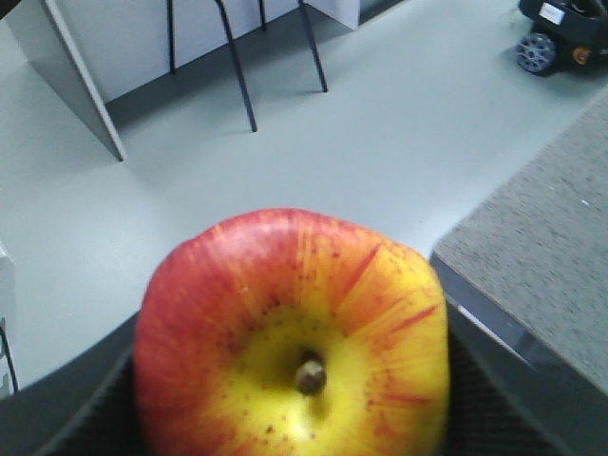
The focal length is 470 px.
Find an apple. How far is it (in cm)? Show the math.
Location: (292, 332)
Opposite edges: (136, 332), (446, 332)
Span in the image = 446 − 136 = 310 px
Real span ≈ 5.7 cm
Distance from the camera = focal length × real span ÷ span in the image = 470 × 5.7 ÷ 310 = 8.6 cm
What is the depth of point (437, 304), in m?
0.090
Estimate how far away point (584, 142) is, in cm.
48.6
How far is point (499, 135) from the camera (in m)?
1.693
